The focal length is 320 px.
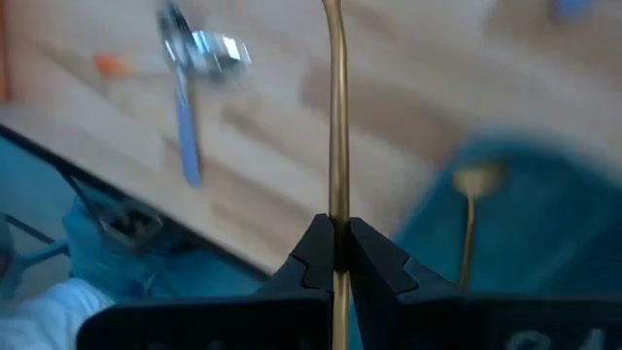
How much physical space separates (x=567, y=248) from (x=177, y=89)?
0.358 metres

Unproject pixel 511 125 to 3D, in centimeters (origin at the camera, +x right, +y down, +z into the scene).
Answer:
(13.9, -3.5, 22.3)

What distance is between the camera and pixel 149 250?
35.0cm

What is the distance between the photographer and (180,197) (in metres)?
0.348

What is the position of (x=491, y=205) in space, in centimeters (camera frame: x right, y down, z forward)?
(13.8, 2.4, 24.8)

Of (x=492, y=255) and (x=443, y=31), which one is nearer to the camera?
(x=443, y=31)

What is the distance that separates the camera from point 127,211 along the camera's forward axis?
345 mm

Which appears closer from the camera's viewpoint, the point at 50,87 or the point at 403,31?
the point at 403,31

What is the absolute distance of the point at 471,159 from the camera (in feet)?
0.787

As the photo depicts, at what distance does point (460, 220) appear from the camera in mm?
260

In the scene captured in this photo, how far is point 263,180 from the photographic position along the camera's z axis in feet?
1.001

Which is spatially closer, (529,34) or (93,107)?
(529,34)

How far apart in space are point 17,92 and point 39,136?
5.3 centimetres

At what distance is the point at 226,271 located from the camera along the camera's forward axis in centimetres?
36.9

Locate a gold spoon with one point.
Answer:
(336, 116)

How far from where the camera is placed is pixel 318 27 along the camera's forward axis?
0.779 feet

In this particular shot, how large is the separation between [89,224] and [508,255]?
17.30 inches

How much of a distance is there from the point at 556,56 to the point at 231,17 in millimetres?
236
